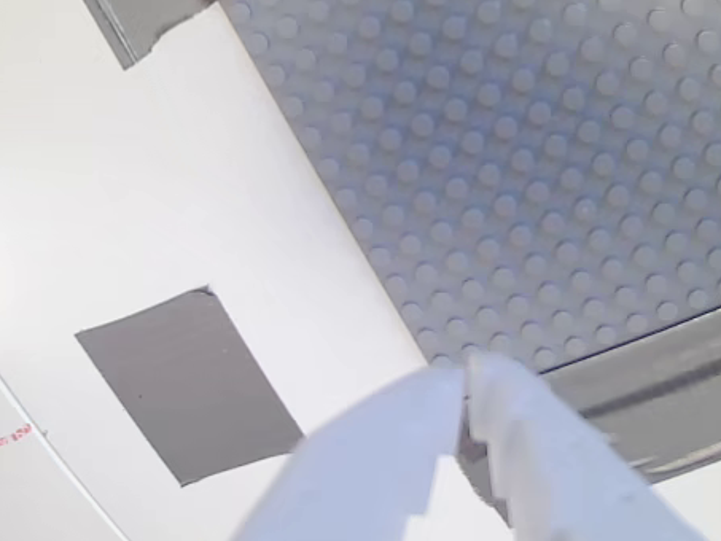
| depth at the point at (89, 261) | 9.0 in |
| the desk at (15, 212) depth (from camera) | 8.9 in |
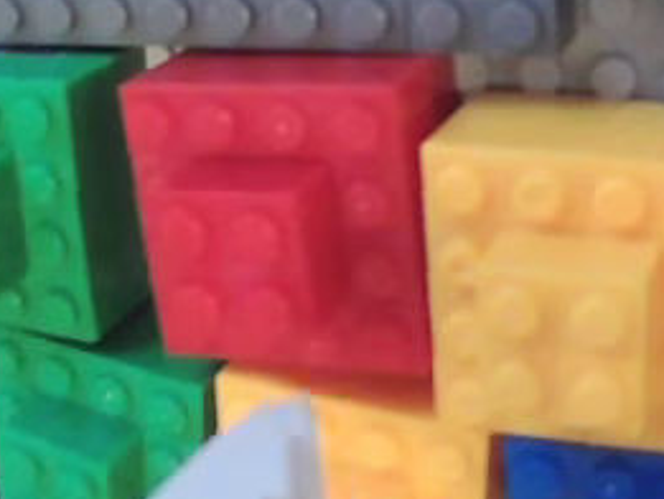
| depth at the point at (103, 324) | 6.7 in |
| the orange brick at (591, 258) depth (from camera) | 5.2 in |
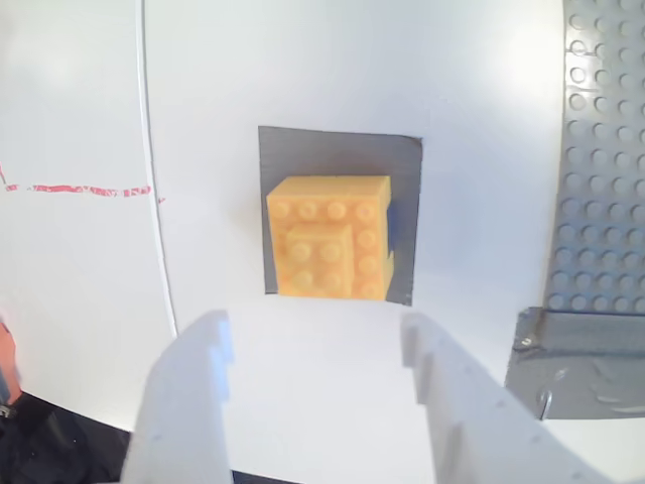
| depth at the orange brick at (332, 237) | 5.7 in |
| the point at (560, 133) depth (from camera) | 6.0 in |
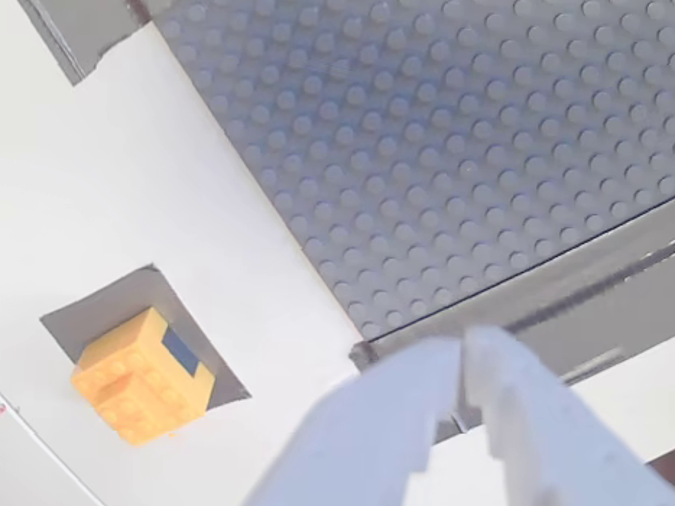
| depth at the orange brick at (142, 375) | 8.9 in |
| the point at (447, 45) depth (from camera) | 7.7 in |
